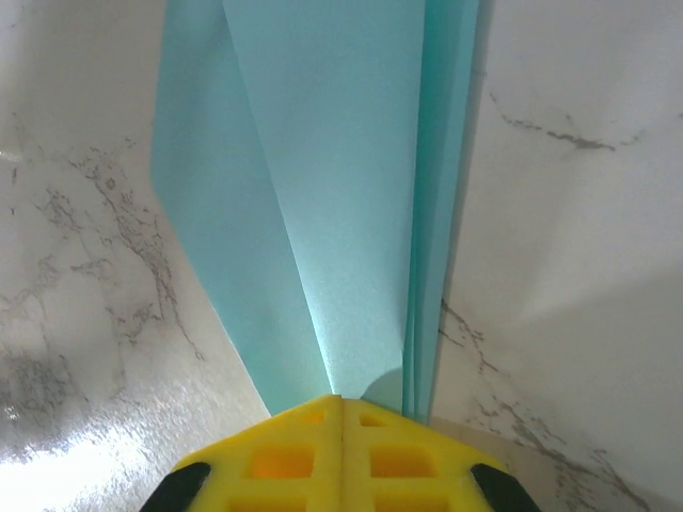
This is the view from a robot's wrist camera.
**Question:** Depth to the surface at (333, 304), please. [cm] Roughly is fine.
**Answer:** 9cm.

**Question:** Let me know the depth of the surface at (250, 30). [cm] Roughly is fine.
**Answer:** 10cm.

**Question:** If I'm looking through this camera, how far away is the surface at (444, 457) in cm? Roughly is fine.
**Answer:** 7cm.

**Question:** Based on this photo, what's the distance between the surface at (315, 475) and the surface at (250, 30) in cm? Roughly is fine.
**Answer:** 9cm.

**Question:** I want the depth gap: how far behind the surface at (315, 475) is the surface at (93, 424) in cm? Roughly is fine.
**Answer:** 9cm.

